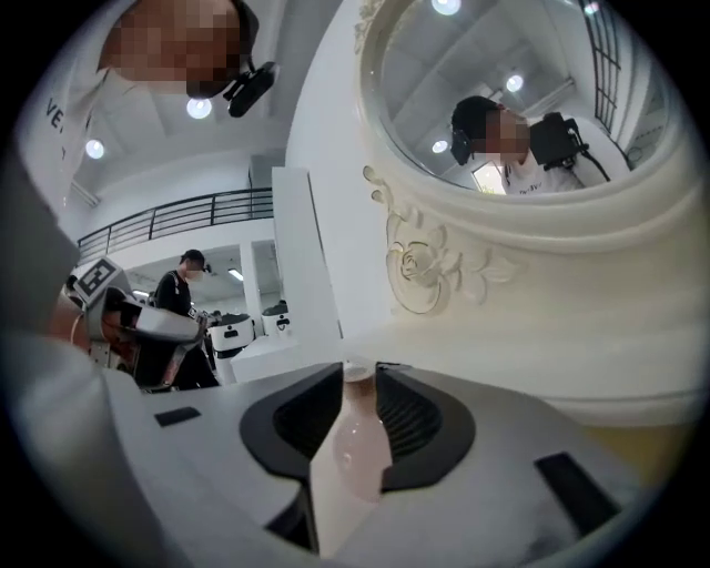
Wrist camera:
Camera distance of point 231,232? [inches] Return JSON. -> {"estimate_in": 100.3}
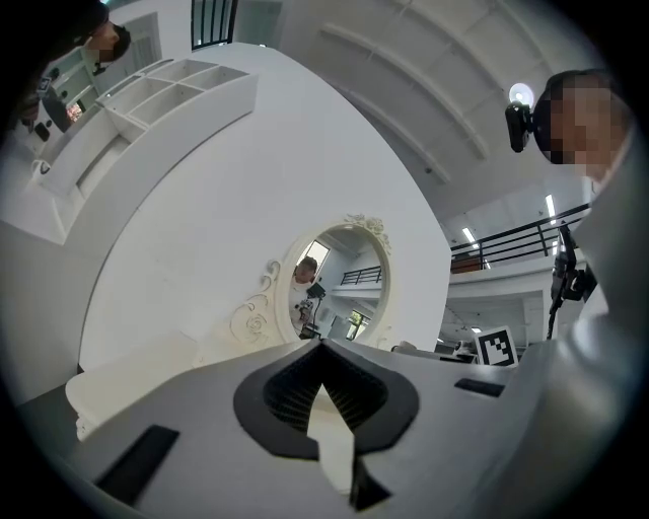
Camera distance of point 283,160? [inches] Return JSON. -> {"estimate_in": 26.5}
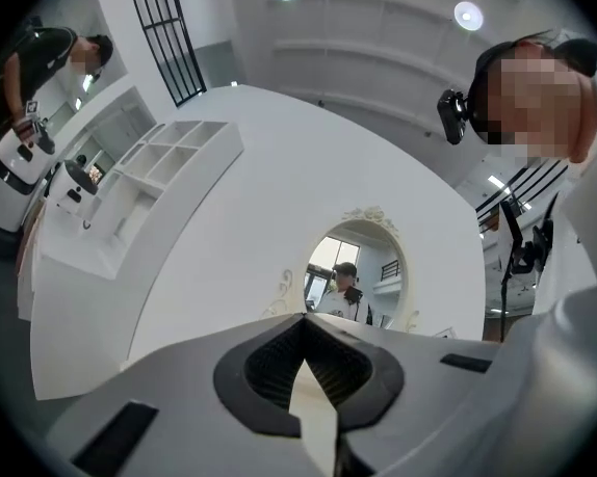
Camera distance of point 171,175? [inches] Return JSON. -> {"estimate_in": 32.0}
